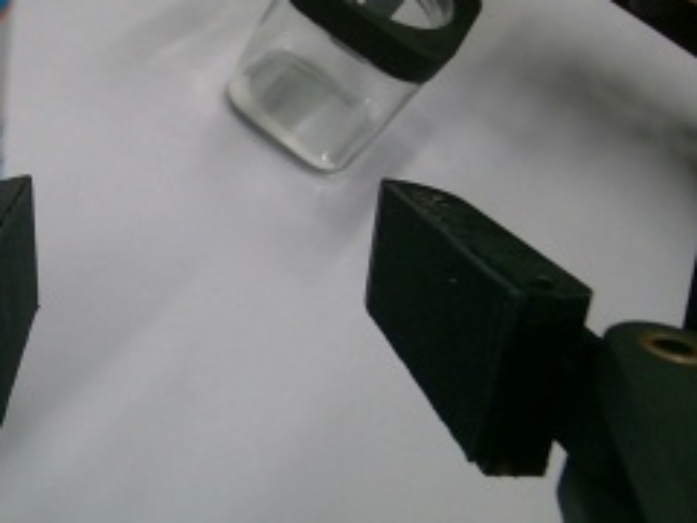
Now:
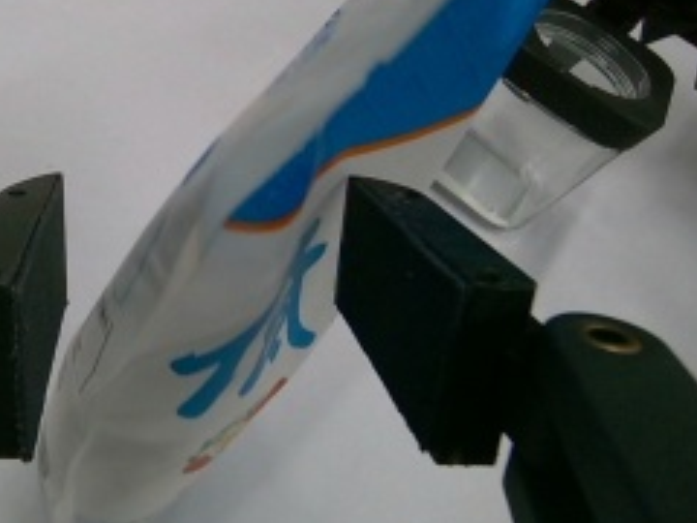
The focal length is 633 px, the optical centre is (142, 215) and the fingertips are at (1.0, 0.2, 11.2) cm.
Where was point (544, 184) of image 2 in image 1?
[376, 123]
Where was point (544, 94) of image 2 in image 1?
[342, 30]
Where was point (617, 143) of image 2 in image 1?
[413, 77]
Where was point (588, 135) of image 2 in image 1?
[385, 70]
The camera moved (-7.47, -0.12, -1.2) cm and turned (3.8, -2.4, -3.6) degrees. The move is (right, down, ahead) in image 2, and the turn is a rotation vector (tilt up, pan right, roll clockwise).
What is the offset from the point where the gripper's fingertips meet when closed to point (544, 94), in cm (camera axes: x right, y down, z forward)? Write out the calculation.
In image 1: (342, 30)
Lens distortion: small
With the camera's turn undone = (342, 30) rotated by (-3.8, 2.4, 3.6) degrees = (378, 86)
Shift in x = 378 - 544 = -166 px
Pixels from centre = 378 - 142 = 236 px
Depth = (focal length * move right - pixels from centre * move ahead) / shift = (633 * (-7.47) - 236 * (-1.2)) / (-166) = (-4728.51 - (-283.2)) / (-166) = -4445.31 / (-166) = 26.8 cm
Right of the camera: about 17.2 cm
Down from the camera: about -5.2 cm
Offset = (right, down, depth) - fingertips = (17.2, -5.2, 26.8) - (1.0, 0.2, 11.2) = (16.2, -5.4, 15.6) cm
If I closed now, would that point be between the fingertips? no
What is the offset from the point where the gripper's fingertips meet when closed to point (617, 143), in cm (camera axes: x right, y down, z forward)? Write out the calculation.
In image 1: (413, 77)
Lens distortion: small
With the camera's turn undone = (413, 77) rotated by (-3.8, 2.4, 3.6) degrees = (449, 136)
Shift in x = 449 - 617 = -168 px
Pixels from centre = 449 - 142 = 307 px
Depth = (focal length * move right - pixels from centre * move ahead) / shift = (633 * (-7.47) - 307 * (-1.2)) / (-168) = (-4728.51 - (-368.4)) / (-168) = -4360.11 / (-168) = 26.0 cm
Right of the camera: about 19.7 cm
Down from the camera: about -3.0 cm
Offset = (right, down, depth) - fingertips = (19.7, -3.0, 26.0) - (1.0, 0.2, 11.2) = (18.7, -3.2, 14.8) cm
If I closed now, would that point be between the fingertips? no
